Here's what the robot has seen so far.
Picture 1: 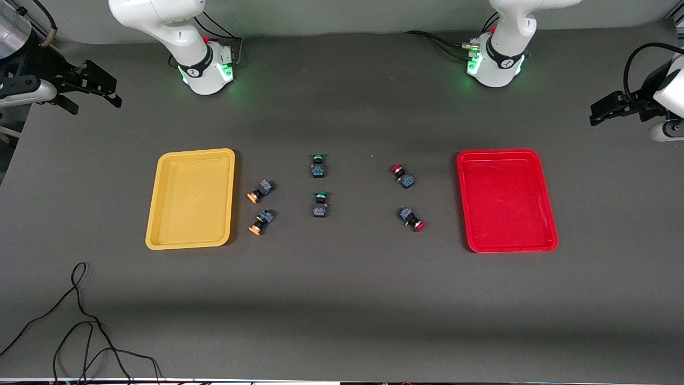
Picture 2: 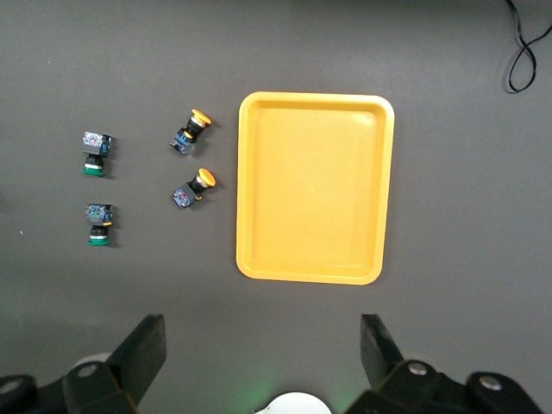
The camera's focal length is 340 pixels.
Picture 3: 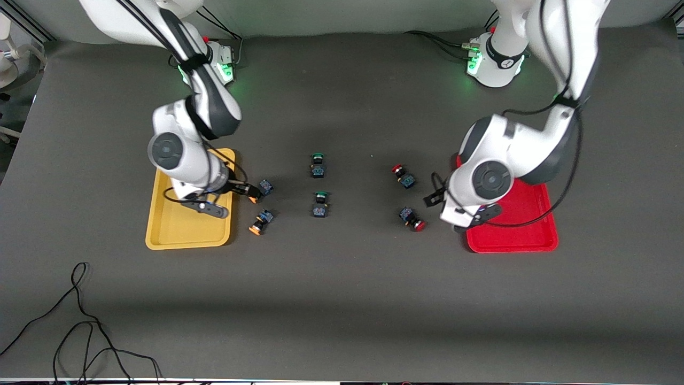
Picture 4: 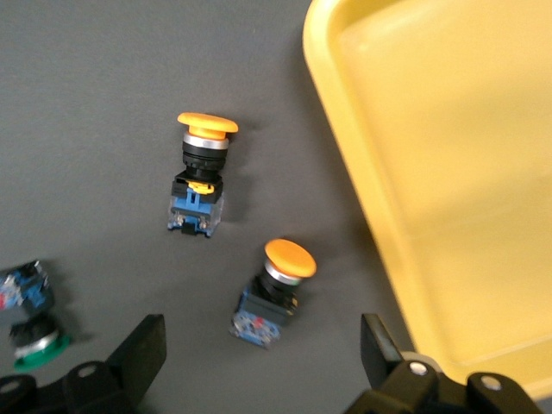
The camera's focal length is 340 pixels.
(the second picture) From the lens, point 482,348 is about 62.9 centimetres away.
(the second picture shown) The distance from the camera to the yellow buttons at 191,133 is 58.8 centimetres.
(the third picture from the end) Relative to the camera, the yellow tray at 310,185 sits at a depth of 61.1 centimetres.
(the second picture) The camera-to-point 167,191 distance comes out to 63.8 centimetres.
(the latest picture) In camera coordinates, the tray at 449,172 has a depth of 23.8 centimetres.
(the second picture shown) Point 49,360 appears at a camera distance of 71.1 centimetres.
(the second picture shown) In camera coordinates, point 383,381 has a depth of 10.8 centimetres.
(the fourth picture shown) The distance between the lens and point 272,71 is 22.3 centimetres.
